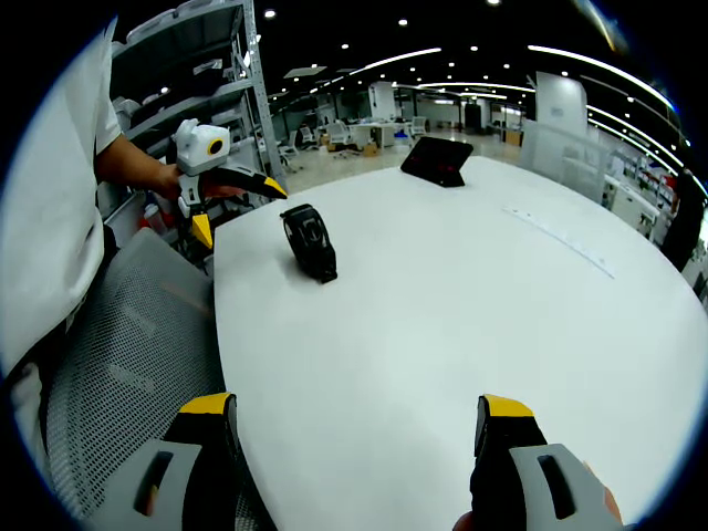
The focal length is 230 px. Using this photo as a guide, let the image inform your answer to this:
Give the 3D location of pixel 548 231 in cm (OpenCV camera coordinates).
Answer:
(36.0, -9.2, 32.7)

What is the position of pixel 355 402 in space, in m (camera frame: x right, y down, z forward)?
(-0.001, 0.101, 0.176)

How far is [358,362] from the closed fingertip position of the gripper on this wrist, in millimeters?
82

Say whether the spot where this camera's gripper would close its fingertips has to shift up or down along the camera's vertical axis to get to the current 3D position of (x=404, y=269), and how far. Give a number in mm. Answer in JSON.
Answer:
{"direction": "up", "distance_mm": 76}

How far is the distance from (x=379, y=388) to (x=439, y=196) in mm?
456

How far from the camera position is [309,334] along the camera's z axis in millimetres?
239

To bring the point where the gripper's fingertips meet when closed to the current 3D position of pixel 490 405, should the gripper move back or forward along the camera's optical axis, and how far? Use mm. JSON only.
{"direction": "back", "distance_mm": 39}

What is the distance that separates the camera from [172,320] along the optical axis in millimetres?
220

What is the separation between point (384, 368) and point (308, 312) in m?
0.115

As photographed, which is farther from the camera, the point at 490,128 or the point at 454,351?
the point at 490,128

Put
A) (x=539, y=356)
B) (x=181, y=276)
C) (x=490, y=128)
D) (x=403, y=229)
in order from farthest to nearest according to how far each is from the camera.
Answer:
(x=490, y=128), (x=403, y=229), (x=181, y=276), (x=539, y=356)

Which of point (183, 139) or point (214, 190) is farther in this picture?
point (214, 190)

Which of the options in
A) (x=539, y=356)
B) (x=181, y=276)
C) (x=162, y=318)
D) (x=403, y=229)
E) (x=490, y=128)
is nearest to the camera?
(x=539, y=356)

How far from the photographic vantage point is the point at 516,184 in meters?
0.538

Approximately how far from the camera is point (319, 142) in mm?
4826

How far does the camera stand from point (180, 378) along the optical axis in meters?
0.182

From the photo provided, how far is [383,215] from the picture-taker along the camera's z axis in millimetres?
446

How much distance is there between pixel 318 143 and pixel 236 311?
572.6cm

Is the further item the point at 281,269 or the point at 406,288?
the point at 281,269

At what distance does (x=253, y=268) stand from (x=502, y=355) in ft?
1.223

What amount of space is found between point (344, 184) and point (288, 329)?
520 mm

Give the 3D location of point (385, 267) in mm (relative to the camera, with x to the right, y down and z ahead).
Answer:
(38, -18, 315)

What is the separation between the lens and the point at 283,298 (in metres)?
0.295

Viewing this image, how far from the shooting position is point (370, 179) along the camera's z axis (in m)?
0.647

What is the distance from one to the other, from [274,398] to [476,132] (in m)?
6.907

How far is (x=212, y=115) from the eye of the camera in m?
1.075

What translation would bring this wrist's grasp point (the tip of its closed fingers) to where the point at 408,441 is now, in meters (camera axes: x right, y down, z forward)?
(0.035, 0.061, 0.019)
